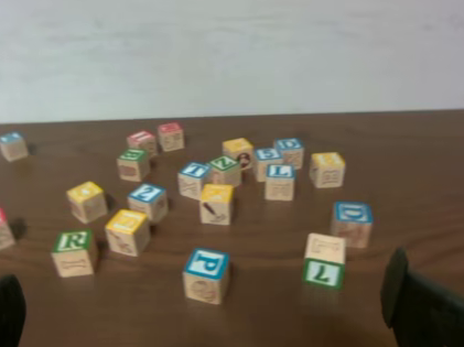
Measuring sideways from the green-faced cube at column 75, row 252, which edge of the frame, left or right, could a ruler reach only in the longest distance?
A) right
B) left
A)

Which way, right or left, should the green-faced cube at column 75, row 252 be pushed, as seen from the camera, to bring it to the middle of the picture?
A) left
B) right
B)

